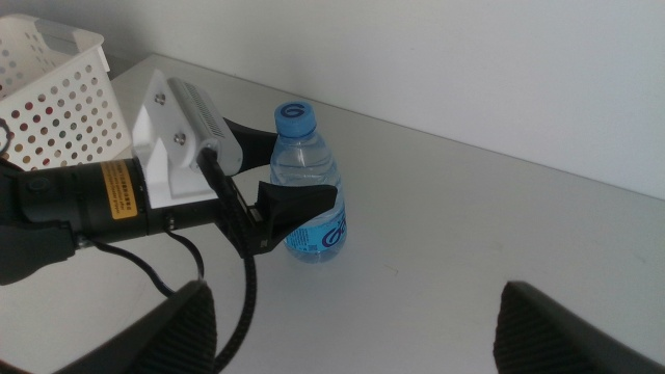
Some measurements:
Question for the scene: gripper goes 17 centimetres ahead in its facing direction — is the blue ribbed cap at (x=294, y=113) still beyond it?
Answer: Yes.
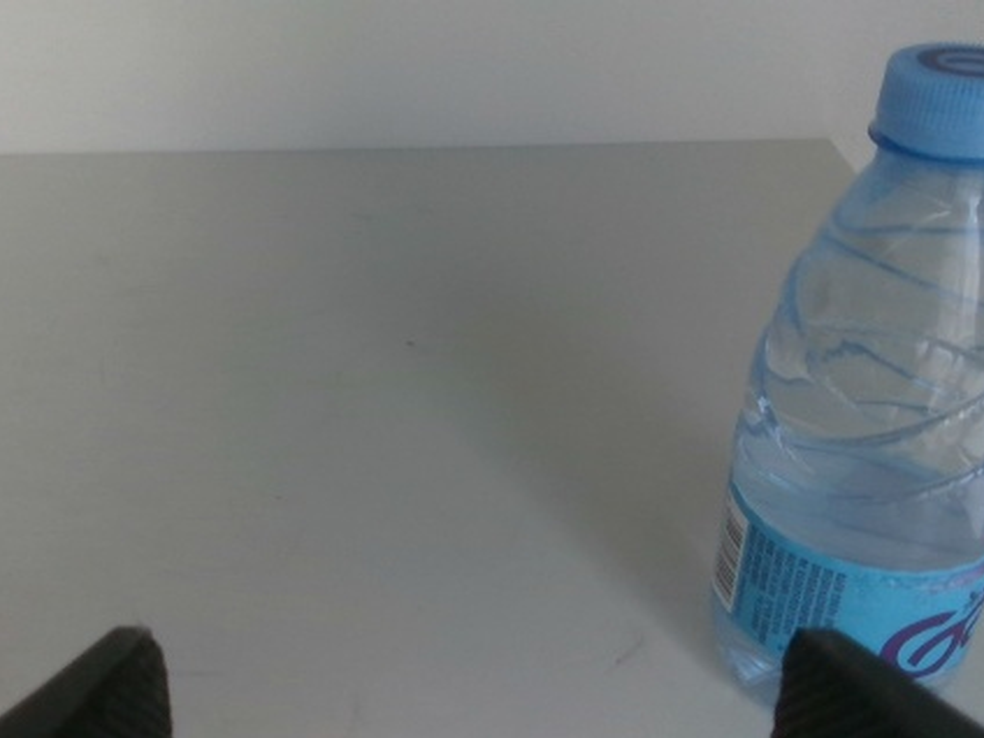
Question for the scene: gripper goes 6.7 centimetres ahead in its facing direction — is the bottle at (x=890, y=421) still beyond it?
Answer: Yes.
